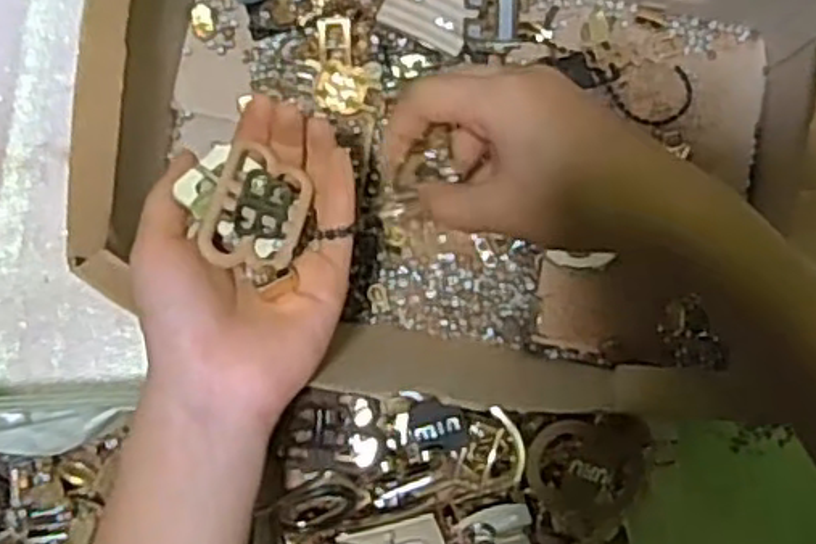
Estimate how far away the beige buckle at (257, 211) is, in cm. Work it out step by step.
Opposite edges: (270, 149), (222, 269)
Physical size ≈ 5.3 cm
Size in the image = √((270 − 222)² + (269 − 149)²) = 129 px
Focal length ≈ 920 px
Depth = focal length × physical size / size in the image = 920 × 5.3 / 129 = 37.8 cm
